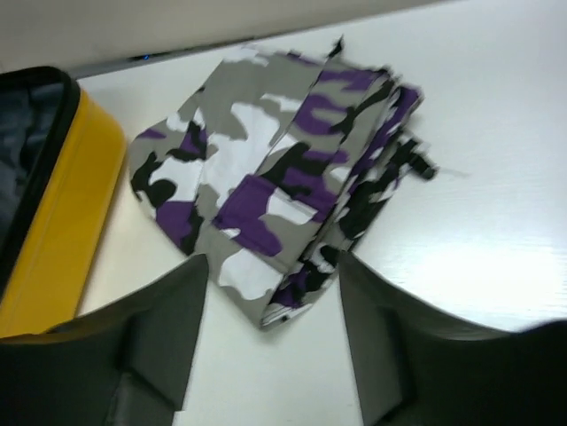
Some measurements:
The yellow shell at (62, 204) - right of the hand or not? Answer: no
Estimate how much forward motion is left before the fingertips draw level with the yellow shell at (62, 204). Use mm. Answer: 181 mm
